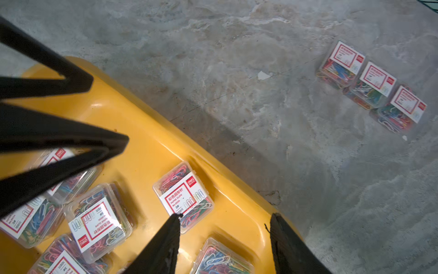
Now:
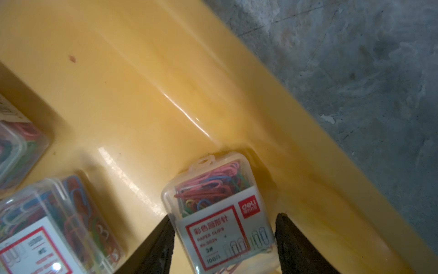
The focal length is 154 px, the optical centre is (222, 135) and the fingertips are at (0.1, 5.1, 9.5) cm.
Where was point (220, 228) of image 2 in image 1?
[180, 194]
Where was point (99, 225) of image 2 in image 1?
[124, 208]
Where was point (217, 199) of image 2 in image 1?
[176, 182]
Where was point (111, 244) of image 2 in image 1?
[130, 218]
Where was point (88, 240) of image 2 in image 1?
[121, 213]
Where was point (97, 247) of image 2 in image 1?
[126, 217]
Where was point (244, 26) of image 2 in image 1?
[192, 107]
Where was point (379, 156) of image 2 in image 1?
[266, 157]
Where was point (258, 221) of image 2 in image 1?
[196, 187]
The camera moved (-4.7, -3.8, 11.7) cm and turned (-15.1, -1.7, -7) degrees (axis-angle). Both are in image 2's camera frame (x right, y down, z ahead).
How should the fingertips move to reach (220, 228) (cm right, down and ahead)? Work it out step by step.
Match in image 1: (180, 194)
Lens distortion: small
Without the rotation = (180, 194) rotated by (15.1, 1.7, 7) degrees = (183, 146)
Disparity in y = 146 - 228 = -82 px
Pixels from centre = 146 - 135 = 11 px
Depth = (focal length × move down - pixels from centre × move ahead) / disparity = (154 × (-3.8) - 11 × 11.7) / (-82) = (-585.2 - 128.7) / (-82) = -713.9 / (-82) = 8.7 cm
Right of the camera ≈ -0.1 cm
Down from the camera ≈ 4.9 cm
From the fingertips = (right, down, depth) - fingertips = (-0.1, 4.9, 8.7) - (0.1, 5.1, 9.5) = (-0.2, -0.2, -0.8) cm
Between the fingers? yes
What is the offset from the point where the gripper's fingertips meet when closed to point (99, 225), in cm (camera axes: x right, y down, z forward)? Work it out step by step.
Match in image 1: (124, 208)
Lens distortion: small
Without the rotation = (124, 208) rotated by (15.1, 1.7, 7) degrees = (132, 151)
Disparity in y = 151 - 225 = -74 px
Pixels from centre = 151 - 135 = 16 px
Depth = (focal length × move down - pixels from centre × move ahead) / disparity = (154 × (-3.8) - 16 × 11.7) / (-74) = (-585.2 - 187.2) / (-74) = -772.4 / (-74) = 10.4 cm
Right of the camera ≈ -8.4 cm
Down from the camera ≈ 5.7 cm
From the fingertips = (right, down, depth) - fingertips = (-8.4, 5.7, 10.4) - (0.1, 5.1, 9.5) = (-8.5, 0.6, 0.9) cm
Between the fingers? no
